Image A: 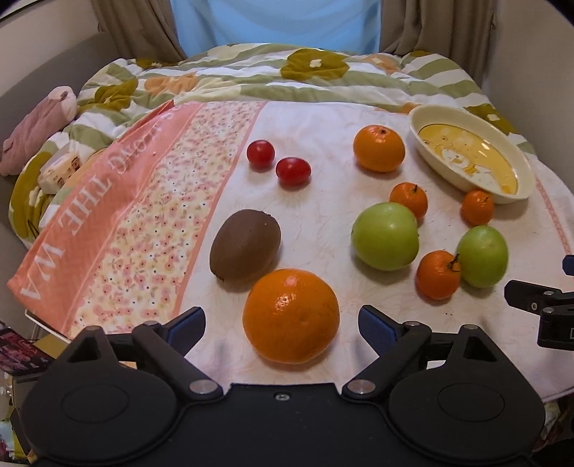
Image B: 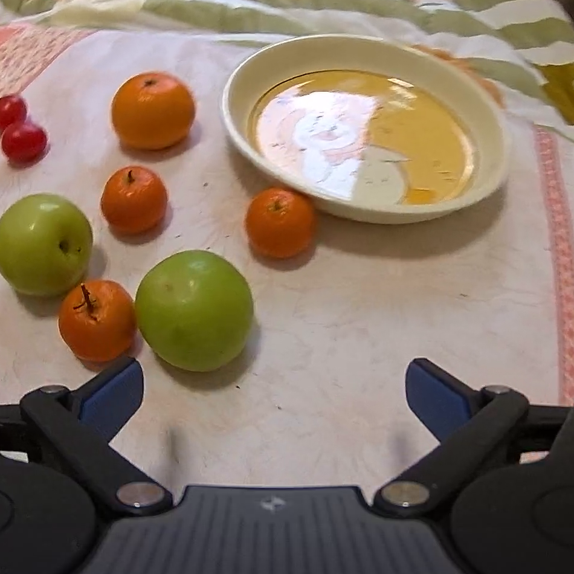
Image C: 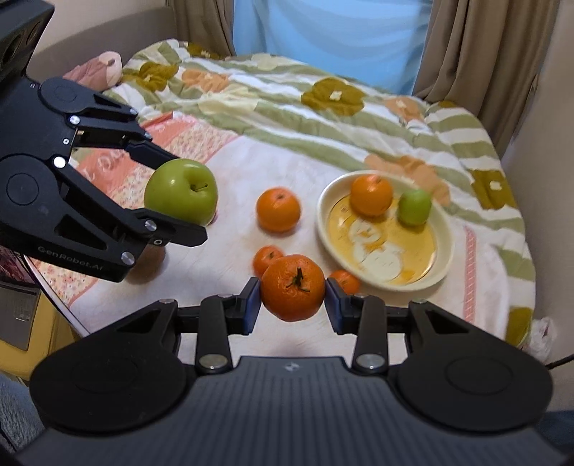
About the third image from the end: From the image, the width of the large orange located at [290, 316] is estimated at 0.059 m.
